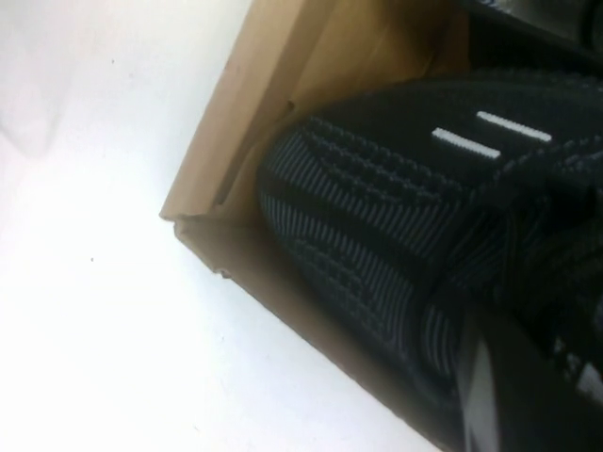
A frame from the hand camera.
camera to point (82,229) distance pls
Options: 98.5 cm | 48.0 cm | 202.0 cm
48.0 cm
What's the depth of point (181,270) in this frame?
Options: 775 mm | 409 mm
409 mm
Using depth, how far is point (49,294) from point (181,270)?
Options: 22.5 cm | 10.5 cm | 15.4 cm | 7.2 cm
15.4 cm
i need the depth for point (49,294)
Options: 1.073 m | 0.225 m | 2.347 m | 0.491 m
0.491 m
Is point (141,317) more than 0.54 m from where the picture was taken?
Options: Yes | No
No
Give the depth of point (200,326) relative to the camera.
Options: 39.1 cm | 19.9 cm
39.1 cm
